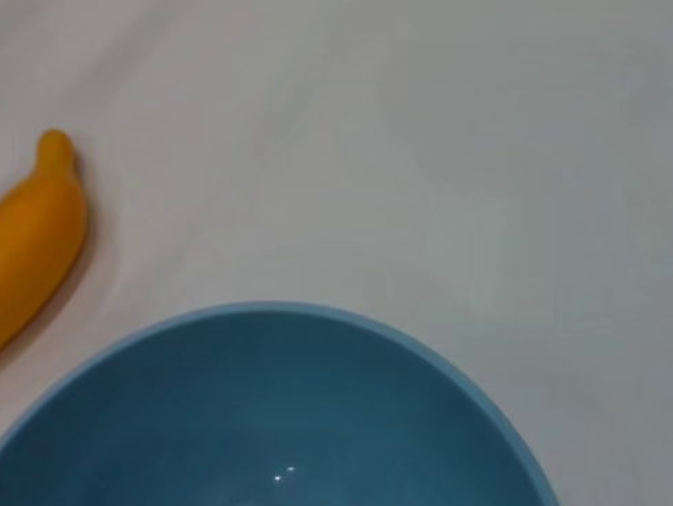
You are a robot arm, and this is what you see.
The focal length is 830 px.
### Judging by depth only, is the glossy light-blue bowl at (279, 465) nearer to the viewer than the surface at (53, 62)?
yes

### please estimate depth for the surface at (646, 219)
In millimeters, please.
The camera is 279 millimeters from the surface at (646, 219).

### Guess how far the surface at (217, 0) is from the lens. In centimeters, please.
39.9 centimeters from the camera.

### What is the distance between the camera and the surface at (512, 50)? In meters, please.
Approximately 0.335 meters.

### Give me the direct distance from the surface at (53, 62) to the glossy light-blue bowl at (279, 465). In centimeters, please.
The distance is about 25.2 centimeters.

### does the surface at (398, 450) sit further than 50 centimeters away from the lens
no

